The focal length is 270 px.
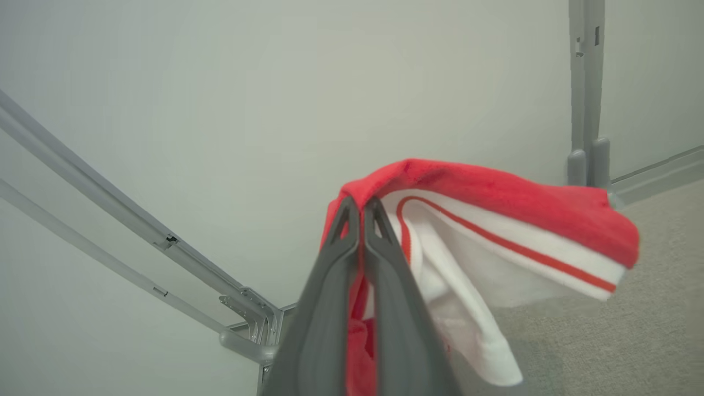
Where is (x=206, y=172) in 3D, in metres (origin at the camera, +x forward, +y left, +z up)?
(0.466, 0.252, 0.029)

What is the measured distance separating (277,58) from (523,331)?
1.510 ft

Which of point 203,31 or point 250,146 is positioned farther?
point 250,146

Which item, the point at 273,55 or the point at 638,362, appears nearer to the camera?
the point at 638,362

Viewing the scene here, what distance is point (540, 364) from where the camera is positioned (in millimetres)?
267

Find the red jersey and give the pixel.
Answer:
(495, 192)

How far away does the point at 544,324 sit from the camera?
11.46 inches

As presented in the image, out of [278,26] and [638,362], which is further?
[278,26]

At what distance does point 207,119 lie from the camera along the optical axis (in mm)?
410

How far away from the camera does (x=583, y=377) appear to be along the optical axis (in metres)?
0.243

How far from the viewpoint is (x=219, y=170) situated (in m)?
0.466

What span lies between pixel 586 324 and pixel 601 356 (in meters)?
0.032

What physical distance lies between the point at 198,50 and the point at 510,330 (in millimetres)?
524

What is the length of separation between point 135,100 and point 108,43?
0.078 metres

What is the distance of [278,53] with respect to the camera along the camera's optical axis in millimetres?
369

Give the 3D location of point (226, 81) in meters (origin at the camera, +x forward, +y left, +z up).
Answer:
(0.381, 0.178, 0.156)

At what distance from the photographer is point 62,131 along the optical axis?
0.379 metres

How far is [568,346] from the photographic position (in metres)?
0.266
